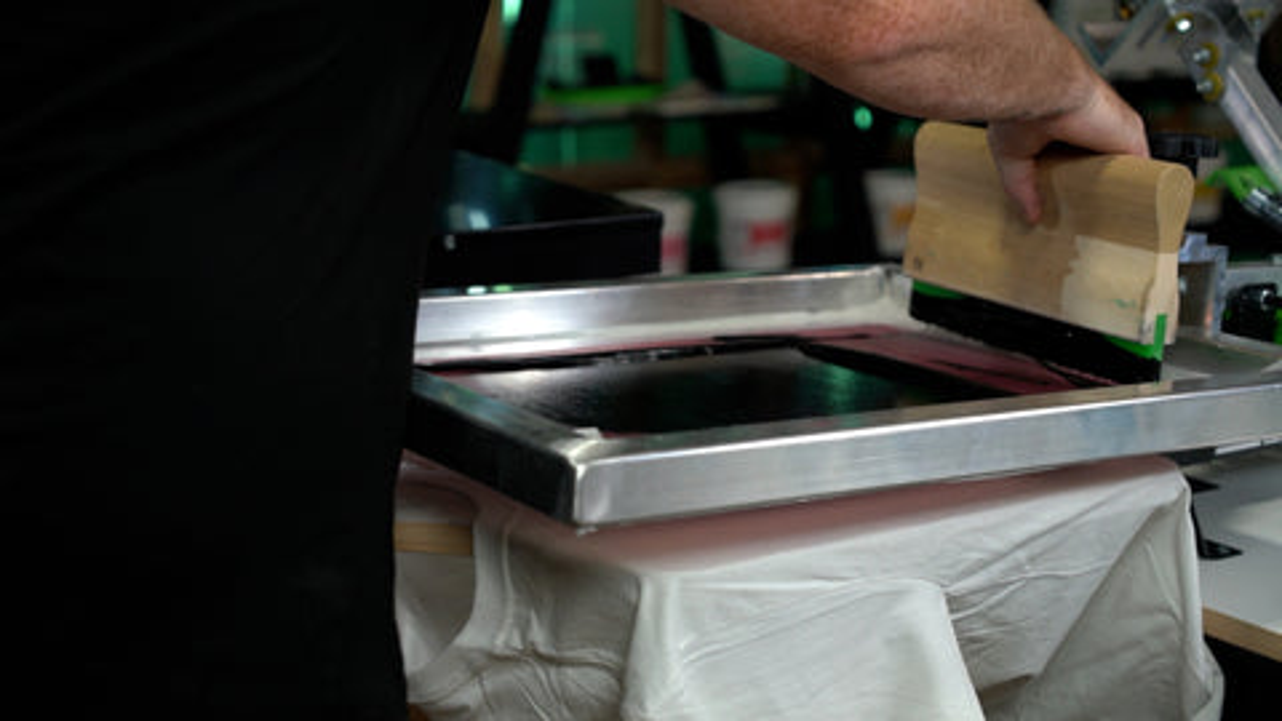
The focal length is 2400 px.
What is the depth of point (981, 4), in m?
1.92
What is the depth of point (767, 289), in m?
2.46
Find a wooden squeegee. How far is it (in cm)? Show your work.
Pixel: (1058, 252)
Opposite edges: (917, 204), (1176, 281)
Size in pixels = √((1176 − 917)² + (281 − 204)²) = 270 px
True size ≈ 24.1 cm
Distance from the camera = focal length × true size / size in pixels = 2400 × 24.1 / 270 = 214.2 cm
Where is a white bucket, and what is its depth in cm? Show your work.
Pixel: (754, 222)
Opposite edges: (751, 180), (759, 268)
Size in pixels = √((759 − 751)² + (268 − 180)²) = 88 px
True size ≈ 14.8 cm
Distance from the camera = focal length × true size / size in pixels = 2400 × 14.8 / 88 = 403.6 cm
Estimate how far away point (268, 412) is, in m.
1.72
